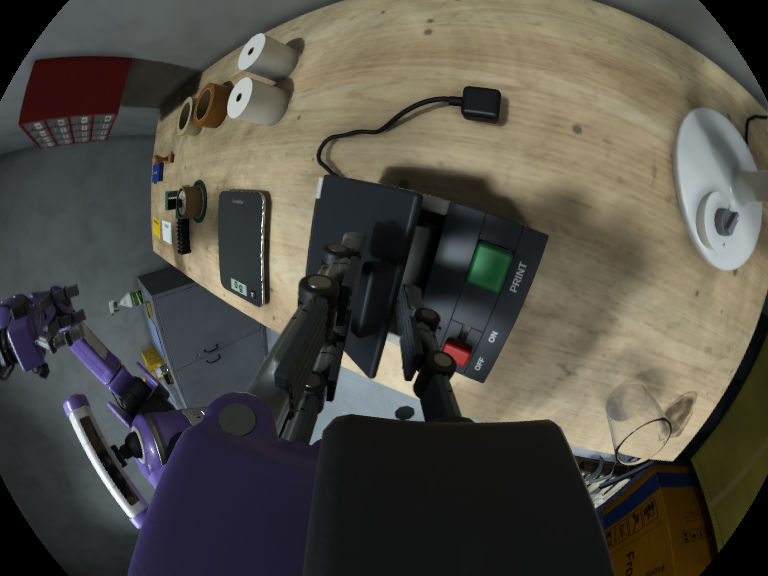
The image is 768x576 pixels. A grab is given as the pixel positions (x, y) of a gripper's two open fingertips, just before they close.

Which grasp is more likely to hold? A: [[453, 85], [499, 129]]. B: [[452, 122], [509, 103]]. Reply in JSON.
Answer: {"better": "B", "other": "off_balance"}

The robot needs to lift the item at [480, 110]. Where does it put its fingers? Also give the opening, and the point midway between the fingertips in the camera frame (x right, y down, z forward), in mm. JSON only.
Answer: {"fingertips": [[436, 93], [487, 140]], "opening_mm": 84, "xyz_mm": [86, -191, 231]}

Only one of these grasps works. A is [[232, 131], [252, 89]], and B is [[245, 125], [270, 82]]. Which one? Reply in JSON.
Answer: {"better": "B", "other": "finger_hits_object"}

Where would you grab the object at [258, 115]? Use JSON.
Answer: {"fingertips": [[244, 125], [264, 77]]}

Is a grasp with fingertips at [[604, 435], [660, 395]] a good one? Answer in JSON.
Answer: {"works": true}

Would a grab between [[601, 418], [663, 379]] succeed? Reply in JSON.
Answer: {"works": false, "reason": "slips"}

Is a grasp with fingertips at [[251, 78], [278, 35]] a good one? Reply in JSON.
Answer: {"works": true}

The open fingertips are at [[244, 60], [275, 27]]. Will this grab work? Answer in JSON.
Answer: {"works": false, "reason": "slips"}

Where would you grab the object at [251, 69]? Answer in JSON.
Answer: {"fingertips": [[251, 78], [278, 35]]}

